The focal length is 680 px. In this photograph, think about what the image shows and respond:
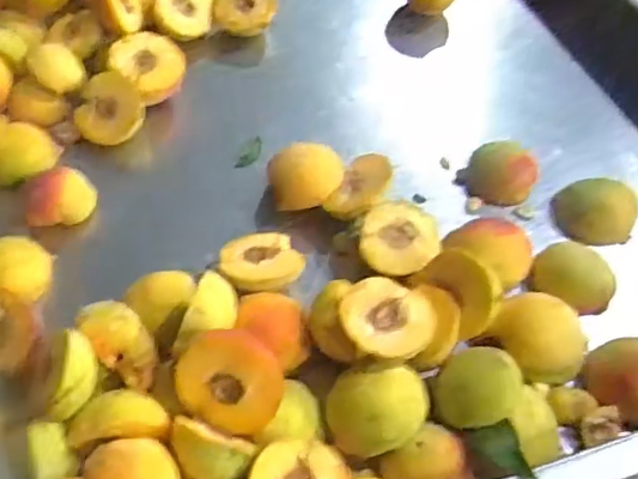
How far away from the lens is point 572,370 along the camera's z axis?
19.66 inches

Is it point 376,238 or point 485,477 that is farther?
point 376,238

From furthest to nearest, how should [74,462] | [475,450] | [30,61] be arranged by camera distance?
[30,61]
[475,450]
[74,462]

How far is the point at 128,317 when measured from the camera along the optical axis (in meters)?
0.435

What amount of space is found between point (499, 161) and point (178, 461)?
0.352 metres

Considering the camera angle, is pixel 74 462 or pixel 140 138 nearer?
pixel 74 462

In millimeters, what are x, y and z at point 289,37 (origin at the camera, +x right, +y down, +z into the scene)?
(-32, -201, 695)

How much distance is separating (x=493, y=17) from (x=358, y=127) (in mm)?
217

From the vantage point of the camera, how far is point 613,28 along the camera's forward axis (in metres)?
0.702

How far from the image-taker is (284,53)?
0.689 meters

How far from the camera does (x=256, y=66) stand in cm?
68.4

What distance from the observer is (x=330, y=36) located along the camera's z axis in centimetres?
69.1

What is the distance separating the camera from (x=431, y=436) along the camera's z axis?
0.441m

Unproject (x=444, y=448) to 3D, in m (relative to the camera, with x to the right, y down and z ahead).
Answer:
(0.077, 0.131, 0.436)

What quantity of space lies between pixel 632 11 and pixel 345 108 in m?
0.274

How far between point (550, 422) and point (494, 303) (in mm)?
82

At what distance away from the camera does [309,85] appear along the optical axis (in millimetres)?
667

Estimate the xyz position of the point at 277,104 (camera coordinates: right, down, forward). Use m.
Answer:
(-0.042, -0.128, 0.660)

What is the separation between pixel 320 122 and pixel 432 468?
0.335 m

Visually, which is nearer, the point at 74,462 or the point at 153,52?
the point at 74,462

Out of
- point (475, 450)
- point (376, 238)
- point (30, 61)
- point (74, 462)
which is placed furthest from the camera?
point (30, 61)

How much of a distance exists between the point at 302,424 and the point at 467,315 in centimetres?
13.5

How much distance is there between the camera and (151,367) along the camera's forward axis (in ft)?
1.414
